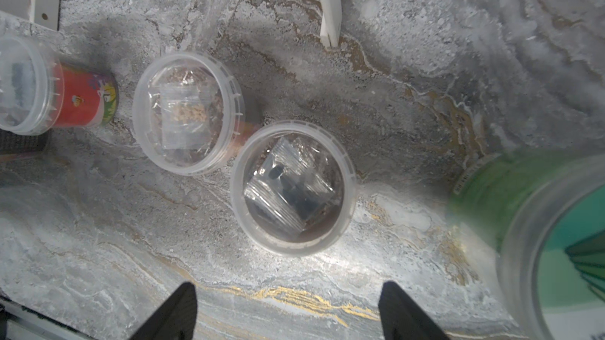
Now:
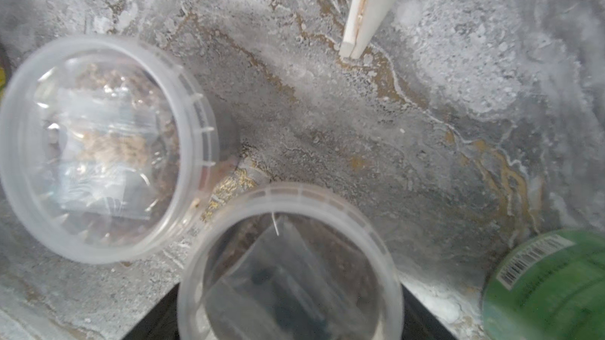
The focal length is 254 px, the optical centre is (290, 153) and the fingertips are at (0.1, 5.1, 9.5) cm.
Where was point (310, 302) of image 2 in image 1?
[304, 186]
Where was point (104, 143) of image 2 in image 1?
[183, 110]
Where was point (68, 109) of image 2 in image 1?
[165, 94]
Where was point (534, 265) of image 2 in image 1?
[473, 174]
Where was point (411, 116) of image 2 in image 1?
[379, 81]
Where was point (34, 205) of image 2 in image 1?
[151, 149]
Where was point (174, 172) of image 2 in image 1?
[220, 123]
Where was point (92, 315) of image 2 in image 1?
[174, 246]
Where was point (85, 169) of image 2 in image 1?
[175, 126]
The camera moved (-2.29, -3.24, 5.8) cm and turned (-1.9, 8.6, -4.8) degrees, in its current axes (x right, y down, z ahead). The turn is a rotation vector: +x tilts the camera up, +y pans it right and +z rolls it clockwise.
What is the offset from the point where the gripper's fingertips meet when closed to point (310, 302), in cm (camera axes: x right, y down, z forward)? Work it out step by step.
Match in image 1: (304, 186)
Lens distortion: small
Corrected for the turn = (304, 186) rotated by (1.9, -8.6, 4.8) degrees = (263, 177)
Parallax in y = 177 − 302 = -125 px
Pixels from centre = 177 − 153 = 24 px
Depth = (focal length × move down − pixels from centre × move ahead) ÷ parallax = (254 × (-3.24) − 24 × 5.8) ÷ (-125) = (-822.96 − 139.2) ÷ (-125) = -962.16 ÷ (-125) = 7.7 cm
Right of the camera ≈ 0.6 cm
Down from the camera ≈ 4.2 cm
Offset = (right, down, depth) − fingertips = (0.6, 4.2, 7.7) − (0.1, 5.1, 9.5) = (0.5, -0.9, -1.8) cm
Between the fingers? maybe
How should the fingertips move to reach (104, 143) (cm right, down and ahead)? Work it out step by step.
Match in image 1: (183, 110)
Lens distortion: small, but non-square pixels can throw off triangulation
Depth by eye ≈ 8.3 cm
Right of the camera = (x − centre x) × depth ÷ focal length = (104 − 290) × 8.3 ÷ 254 = -6.1 cm
Down from the camera = (y − centre y) × depth ÷ focal length = (143 − 153) × 8.3 ÷ 254 = -0.3 cm
Offset = (right, down, depth) − fingertips = (-6.1, -0.3, 8.3) − (0.1, 5.1, 9.5) = (-6.2, -5.4, -1.2) cm
Between the fingers? no
